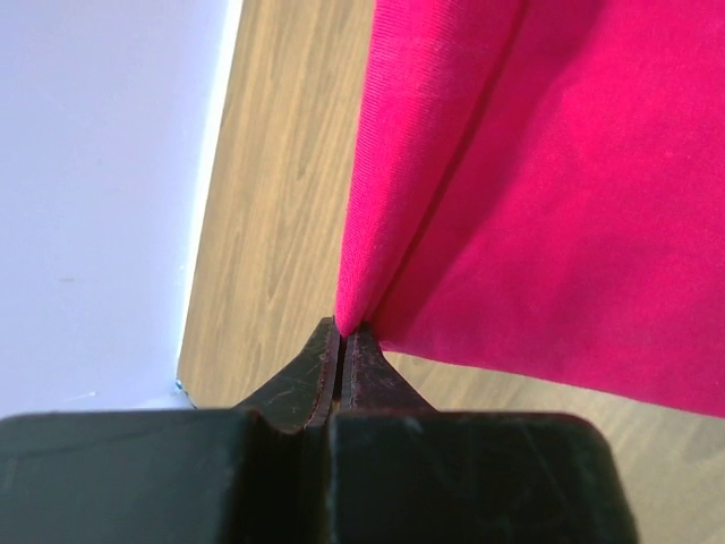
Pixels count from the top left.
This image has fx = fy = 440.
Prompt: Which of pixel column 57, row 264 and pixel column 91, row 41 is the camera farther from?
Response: Pixel column 57, row 264

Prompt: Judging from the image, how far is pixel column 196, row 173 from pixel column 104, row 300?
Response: 17.5 cm

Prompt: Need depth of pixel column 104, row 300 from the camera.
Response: 48.9 cm

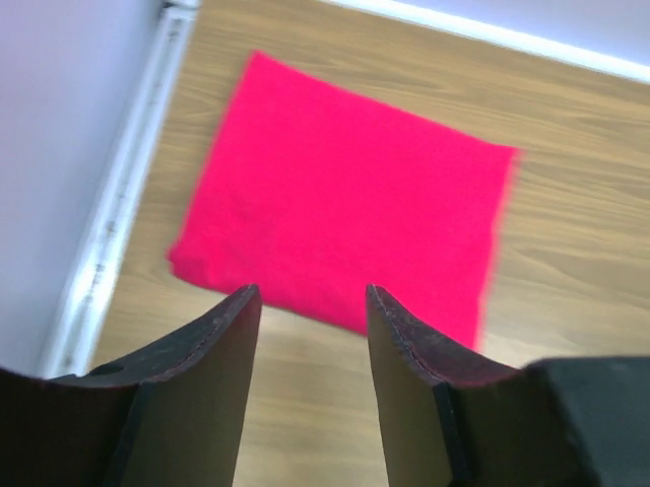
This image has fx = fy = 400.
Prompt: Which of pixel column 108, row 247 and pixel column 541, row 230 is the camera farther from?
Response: Pixel column 541, row 230

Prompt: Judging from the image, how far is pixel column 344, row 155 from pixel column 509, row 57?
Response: 23.3 cm

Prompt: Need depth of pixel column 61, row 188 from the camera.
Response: 31.0 cm

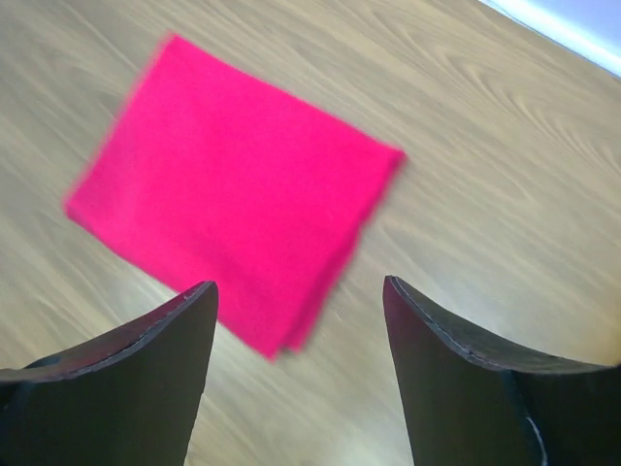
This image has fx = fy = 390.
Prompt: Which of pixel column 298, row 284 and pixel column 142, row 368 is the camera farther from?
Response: Pixel column 298, row 284

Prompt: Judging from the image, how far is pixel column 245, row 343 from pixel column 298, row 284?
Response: 7.0 cm

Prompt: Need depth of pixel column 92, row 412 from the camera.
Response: 6.6 cm

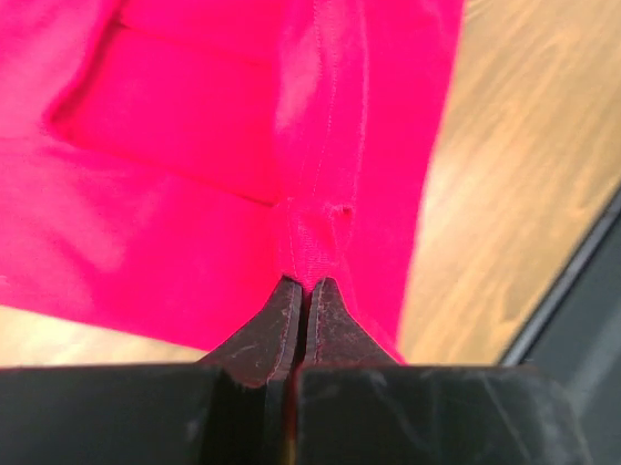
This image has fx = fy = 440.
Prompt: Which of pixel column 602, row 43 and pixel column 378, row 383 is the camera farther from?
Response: Pixel column 602, row 43

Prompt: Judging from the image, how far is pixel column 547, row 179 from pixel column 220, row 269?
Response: 24.7 cm

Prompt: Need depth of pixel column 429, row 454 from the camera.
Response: 3.0 cm

